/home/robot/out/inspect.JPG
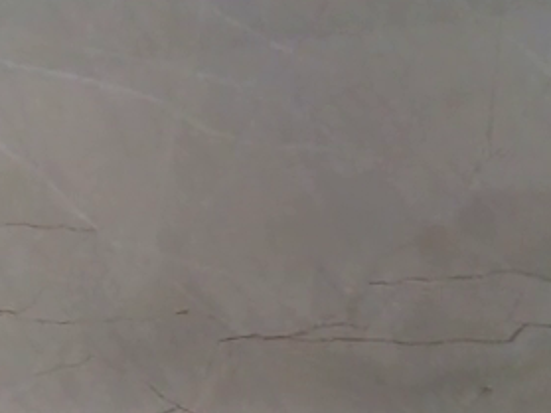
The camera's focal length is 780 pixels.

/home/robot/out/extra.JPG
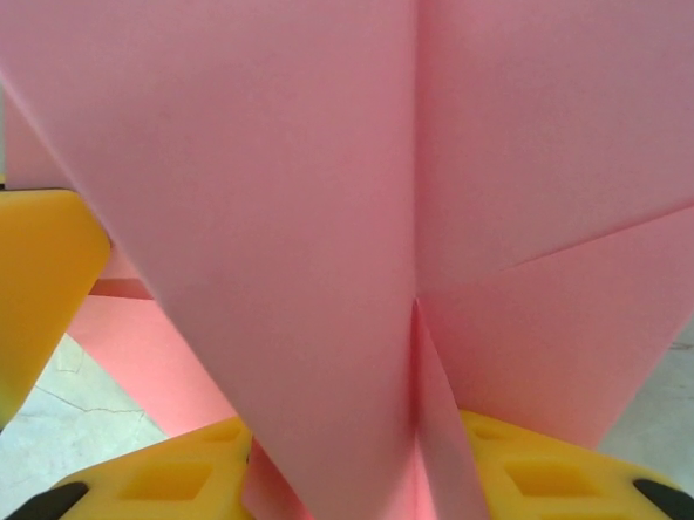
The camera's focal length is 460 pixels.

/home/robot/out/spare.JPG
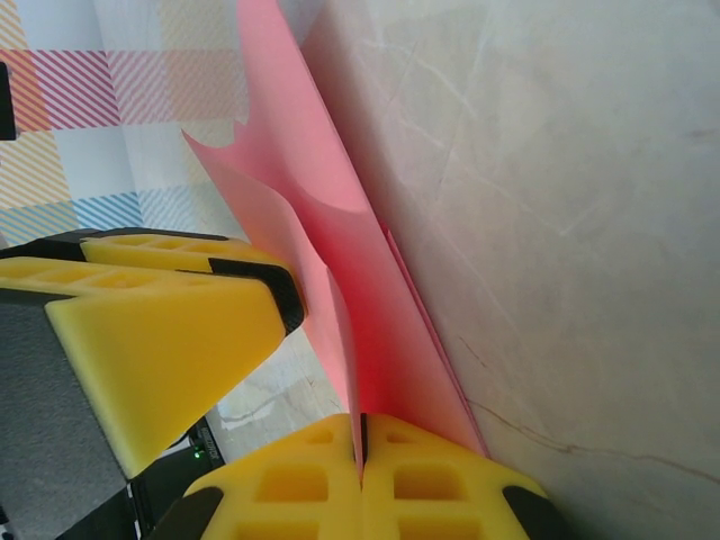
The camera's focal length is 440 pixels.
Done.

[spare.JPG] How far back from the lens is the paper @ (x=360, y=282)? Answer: 9 cm
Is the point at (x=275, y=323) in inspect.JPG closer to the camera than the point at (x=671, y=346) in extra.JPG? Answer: Nope
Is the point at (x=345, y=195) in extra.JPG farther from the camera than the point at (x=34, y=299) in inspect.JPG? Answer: Nope
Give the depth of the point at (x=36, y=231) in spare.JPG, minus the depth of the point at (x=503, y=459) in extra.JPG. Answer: 48 cm
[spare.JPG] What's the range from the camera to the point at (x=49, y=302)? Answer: 7 cm
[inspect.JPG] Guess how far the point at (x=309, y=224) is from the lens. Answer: 13 cm
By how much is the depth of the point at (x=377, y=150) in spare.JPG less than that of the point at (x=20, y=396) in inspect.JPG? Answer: 7 cm
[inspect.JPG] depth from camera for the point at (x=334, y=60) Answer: 13 cm
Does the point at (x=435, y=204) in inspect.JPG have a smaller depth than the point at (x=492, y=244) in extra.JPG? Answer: Nope
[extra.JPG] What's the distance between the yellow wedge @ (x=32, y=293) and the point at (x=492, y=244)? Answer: 8 cm
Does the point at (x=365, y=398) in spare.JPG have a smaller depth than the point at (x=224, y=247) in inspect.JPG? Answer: Yep
